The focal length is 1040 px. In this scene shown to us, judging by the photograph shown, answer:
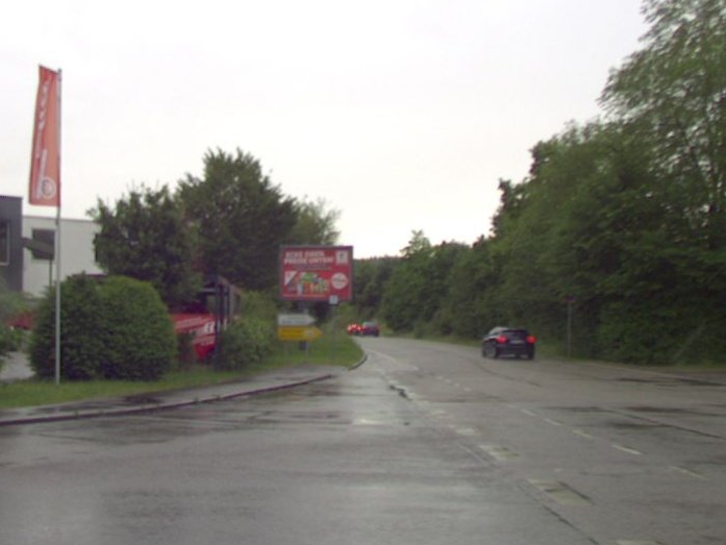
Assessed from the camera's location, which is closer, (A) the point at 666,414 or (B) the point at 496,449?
(B) the point at 496,449

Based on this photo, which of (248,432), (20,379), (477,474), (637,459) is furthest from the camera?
(20,379)

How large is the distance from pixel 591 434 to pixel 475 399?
8.32 meters

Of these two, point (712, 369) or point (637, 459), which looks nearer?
point (637, 459)

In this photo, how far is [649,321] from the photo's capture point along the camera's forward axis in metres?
45.7

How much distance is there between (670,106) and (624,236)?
525 cm

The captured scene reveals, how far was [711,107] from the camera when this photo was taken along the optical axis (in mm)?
44507

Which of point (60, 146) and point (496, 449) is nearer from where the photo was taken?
point (496, 449)

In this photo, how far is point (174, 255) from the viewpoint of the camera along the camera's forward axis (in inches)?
1099

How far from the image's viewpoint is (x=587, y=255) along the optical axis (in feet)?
156

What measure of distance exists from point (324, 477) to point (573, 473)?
249 cm

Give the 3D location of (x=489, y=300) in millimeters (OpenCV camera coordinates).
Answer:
(8050, 1911, 72390)

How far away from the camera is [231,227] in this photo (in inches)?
2199

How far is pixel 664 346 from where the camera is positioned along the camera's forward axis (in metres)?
45.4

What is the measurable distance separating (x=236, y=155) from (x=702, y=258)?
84.8 ft

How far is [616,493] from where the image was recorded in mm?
9557

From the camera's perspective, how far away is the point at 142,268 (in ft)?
90.0

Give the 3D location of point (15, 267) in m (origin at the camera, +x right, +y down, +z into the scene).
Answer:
(-19.48, -0.36, 56.27)

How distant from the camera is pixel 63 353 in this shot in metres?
23.9

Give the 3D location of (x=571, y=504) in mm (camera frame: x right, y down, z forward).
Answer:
(1688, 1889, 9083)

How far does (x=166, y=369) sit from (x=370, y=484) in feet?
55.4

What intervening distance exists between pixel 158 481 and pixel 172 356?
52.9ft

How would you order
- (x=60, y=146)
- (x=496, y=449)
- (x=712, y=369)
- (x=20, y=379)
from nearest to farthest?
(x=496, y=449), (x=60, y=146), (x=20, y=379), (x=712, y=369)
